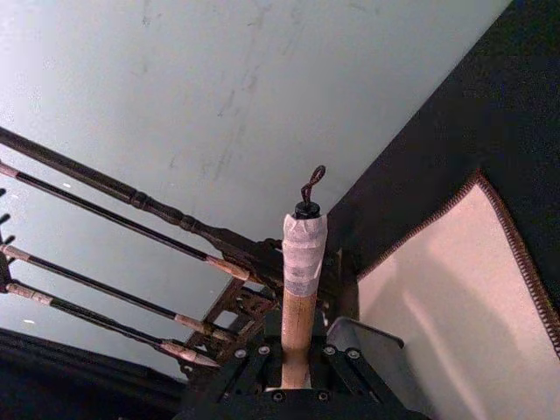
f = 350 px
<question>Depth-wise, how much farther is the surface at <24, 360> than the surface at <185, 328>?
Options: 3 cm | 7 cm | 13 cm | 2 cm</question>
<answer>13 cm</answer>
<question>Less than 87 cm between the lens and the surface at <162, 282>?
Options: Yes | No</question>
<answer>Yes</answer>
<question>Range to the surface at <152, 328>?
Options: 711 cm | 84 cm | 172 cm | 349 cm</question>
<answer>84 cm</answer>
